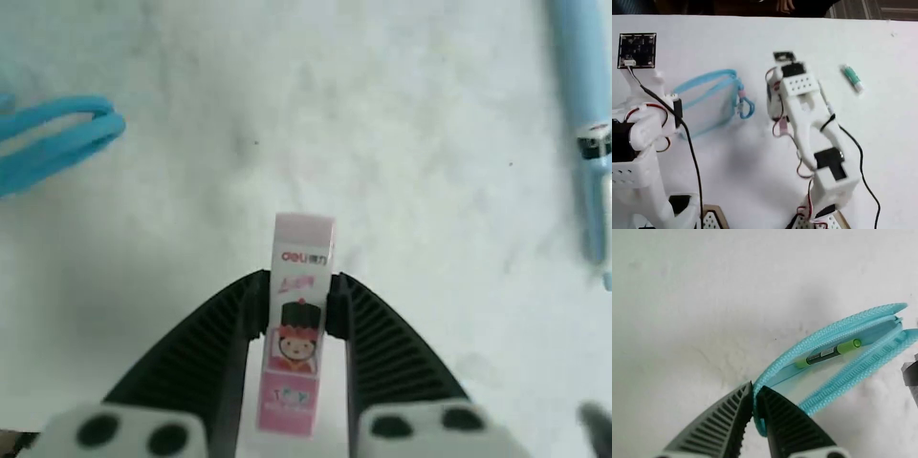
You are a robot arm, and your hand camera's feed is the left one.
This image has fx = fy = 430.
Check the length of the pink eraser at pixel (x=303, y=251). (Unit: cm) A rough figure will do. Just the number.
Answer: 7
4cm wide hole, the pink eraser at pixel (x=303, y=251) pass or not
Return a boolean.
Answer: True
Compare the depth of the pink eraser at pixel (x=303, y=251) and the blue pen at pixel (x=585, y=95). Which is farther?
Answer: blue pen
Please compute the straight-line distance between the pink eraser at pixel (x=303, y=251) and the blue pen at pixel (x=585, y=95). (Unit: cm) A rough figure will do. Just the number.
Answer: 12
